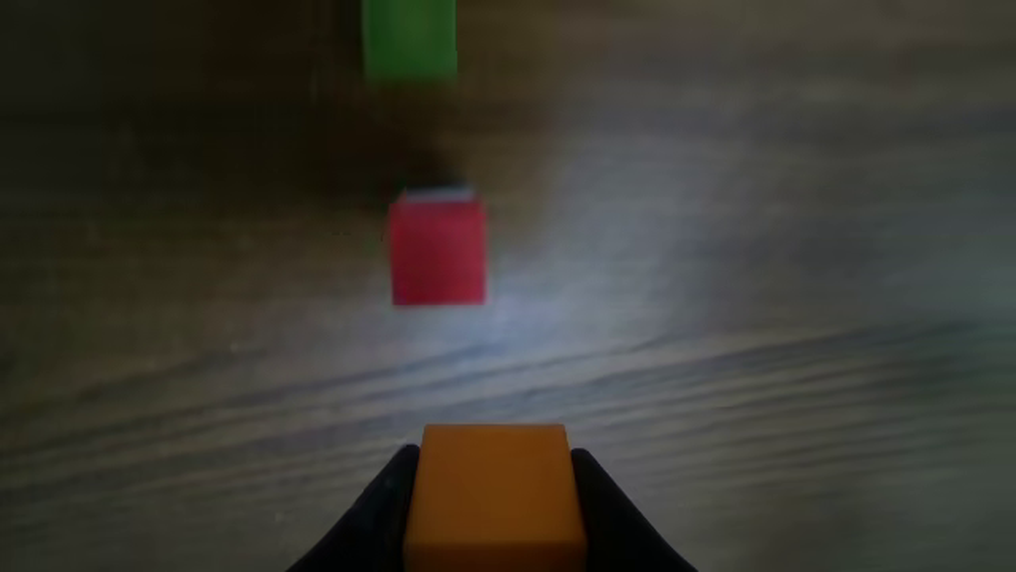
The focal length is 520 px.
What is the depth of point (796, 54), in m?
0.180
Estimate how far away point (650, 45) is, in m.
0.174
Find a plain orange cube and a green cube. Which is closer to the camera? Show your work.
Plain orange cube: pixel (491, 501), depth ≈ 8.0 cm
Green cube: pixel (410, 37), depth ≈ 14.3 cm
Comparison: 8.0 < 14.3
Closer to the camera: plain orange cube
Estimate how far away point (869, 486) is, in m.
0.249
